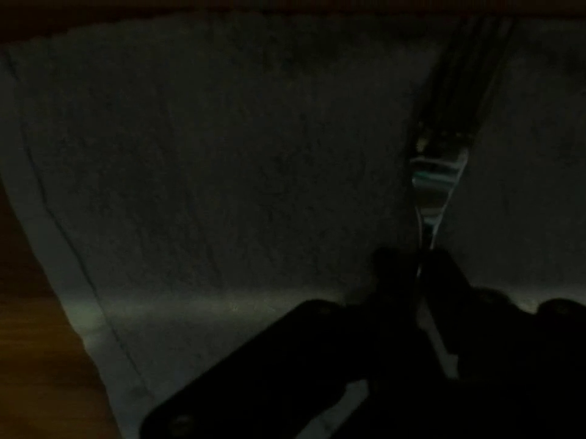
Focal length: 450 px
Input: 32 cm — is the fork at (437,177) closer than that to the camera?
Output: Yes
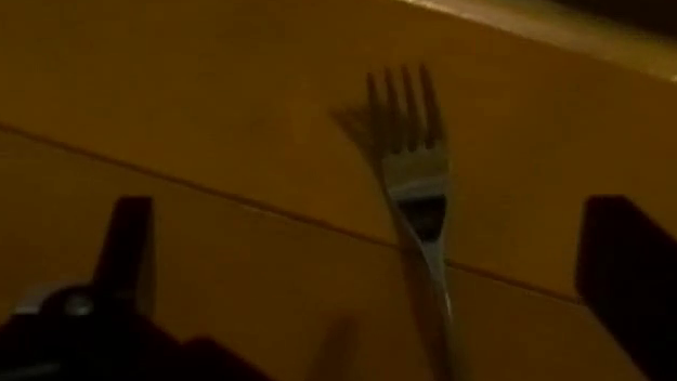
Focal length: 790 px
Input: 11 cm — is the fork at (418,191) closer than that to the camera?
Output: No
